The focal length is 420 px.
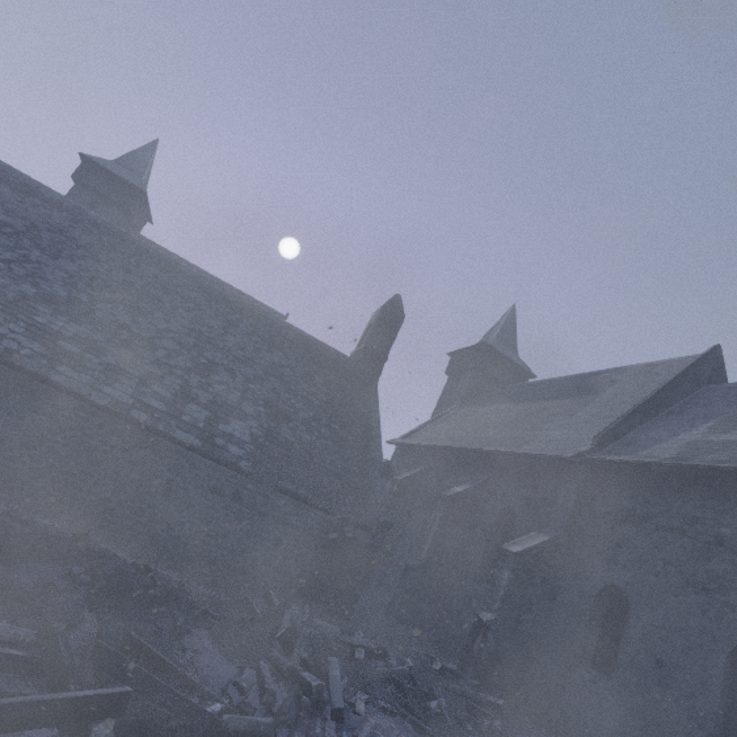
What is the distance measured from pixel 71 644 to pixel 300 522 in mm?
6988

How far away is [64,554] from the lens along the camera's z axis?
6.80m

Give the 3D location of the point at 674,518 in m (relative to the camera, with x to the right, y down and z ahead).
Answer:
(7.13, 3.52, 9.91)

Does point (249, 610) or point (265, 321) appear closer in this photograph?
point (249, 610)

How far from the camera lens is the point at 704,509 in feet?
31.1

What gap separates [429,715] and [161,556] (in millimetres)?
6527

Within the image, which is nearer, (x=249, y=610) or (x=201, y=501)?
(x=249, y=610)

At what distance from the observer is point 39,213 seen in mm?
15071

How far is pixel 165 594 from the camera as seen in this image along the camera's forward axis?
22.7 feet

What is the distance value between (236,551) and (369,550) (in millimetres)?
3678

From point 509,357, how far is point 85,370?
2315 centimetres

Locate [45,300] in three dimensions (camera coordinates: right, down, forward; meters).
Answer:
(-9.23, -1.91, 11.78)

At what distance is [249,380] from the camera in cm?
1427

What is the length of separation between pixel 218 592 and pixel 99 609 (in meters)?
3.48

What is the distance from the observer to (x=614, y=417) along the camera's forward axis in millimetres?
14028

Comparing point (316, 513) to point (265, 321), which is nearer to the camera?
point (316, 513)

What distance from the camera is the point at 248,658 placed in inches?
286

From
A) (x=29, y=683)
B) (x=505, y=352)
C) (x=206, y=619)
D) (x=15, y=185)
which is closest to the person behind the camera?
(x=29, y=683)

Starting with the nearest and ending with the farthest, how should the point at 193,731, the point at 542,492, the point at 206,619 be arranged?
the point at 193,731 → the point at 206,619 → the point at 542,492

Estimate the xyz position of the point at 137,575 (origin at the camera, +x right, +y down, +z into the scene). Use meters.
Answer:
(-3.95, 3.53, 6.97)

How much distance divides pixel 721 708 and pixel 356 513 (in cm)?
839

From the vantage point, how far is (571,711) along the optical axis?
9675 mm

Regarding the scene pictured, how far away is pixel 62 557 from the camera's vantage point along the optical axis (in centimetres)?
669
